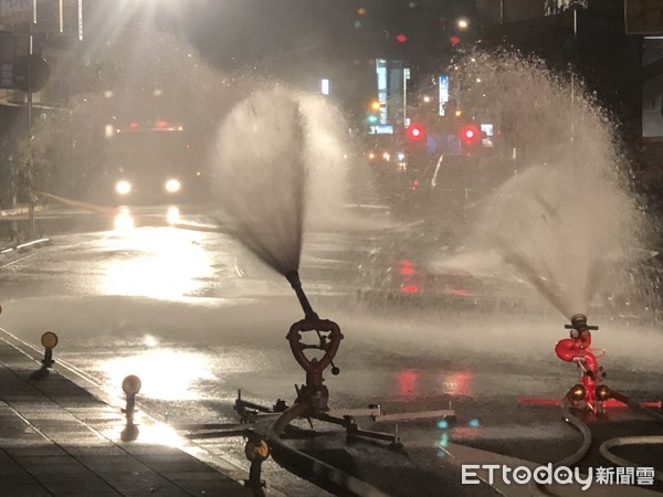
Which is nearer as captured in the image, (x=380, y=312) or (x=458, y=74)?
(x=380, y=312)

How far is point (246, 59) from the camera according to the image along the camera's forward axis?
69562 mm

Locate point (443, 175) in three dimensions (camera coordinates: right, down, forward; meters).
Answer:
(5.32, -3.48, 56.28)

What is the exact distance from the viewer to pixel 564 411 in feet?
34.5

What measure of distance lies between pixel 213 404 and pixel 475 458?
125 inches

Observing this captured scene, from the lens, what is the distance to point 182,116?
67625mm

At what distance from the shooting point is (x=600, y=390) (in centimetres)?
1061

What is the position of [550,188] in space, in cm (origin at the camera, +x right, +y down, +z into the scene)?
(620, -170, 3356)

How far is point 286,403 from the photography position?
11344 mm

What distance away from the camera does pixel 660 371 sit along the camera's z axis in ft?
43.0

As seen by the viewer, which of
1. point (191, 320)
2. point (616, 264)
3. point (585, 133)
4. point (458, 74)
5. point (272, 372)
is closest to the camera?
point (272, 372)

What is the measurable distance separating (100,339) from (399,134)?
5477 centimetres

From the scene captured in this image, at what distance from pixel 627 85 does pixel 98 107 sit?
3760 cm

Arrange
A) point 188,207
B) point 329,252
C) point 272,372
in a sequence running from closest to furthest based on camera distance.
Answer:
point 272,372 < point 329,252 < point 188,207

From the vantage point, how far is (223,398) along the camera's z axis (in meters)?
11.6

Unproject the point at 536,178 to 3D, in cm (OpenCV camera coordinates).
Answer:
(675, -231, 3912)

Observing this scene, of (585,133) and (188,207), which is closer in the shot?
(585,133)

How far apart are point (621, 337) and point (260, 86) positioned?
1987 inches

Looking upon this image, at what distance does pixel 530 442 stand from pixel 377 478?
5.68 feet

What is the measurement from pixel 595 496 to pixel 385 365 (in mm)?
5752

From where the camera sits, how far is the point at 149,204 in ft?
186

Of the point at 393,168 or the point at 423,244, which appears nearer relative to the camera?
the point at 423,244

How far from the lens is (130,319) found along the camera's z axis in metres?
17.2
